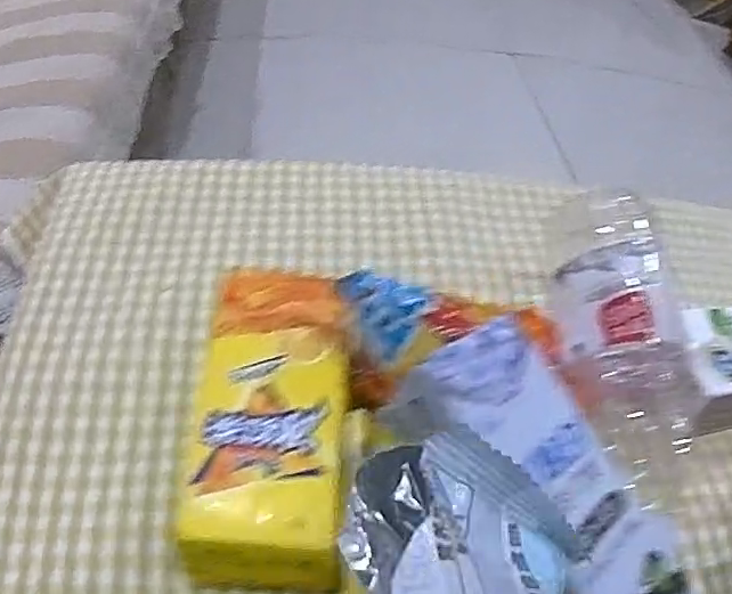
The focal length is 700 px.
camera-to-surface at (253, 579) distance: 23.1 cm
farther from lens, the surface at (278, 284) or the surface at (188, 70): the surface at (188, 70)
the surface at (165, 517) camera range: 25.8 cm
